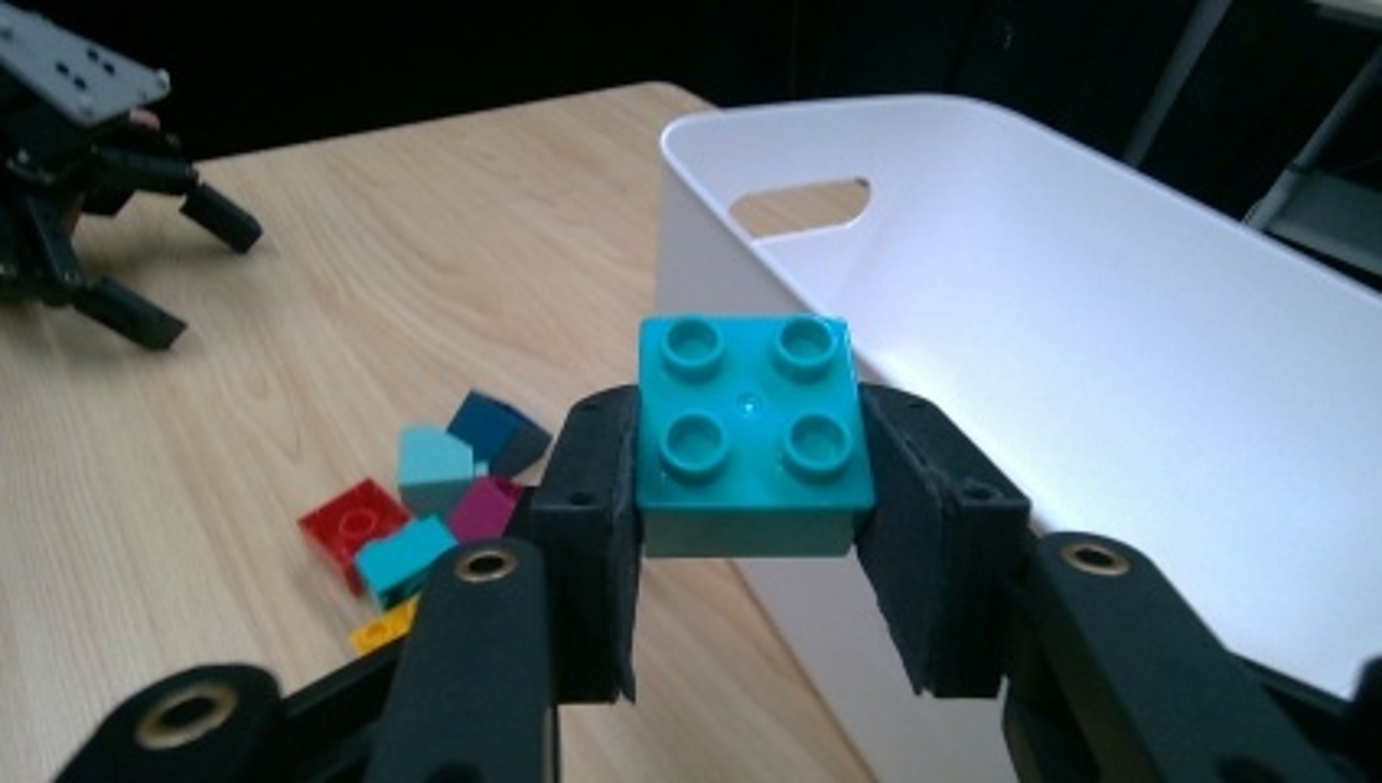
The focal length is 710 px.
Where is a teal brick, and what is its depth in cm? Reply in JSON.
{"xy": [748, 429], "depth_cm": 9.8}
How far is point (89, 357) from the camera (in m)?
0.346
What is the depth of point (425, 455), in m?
0.285
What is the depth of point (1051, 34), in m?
1.620
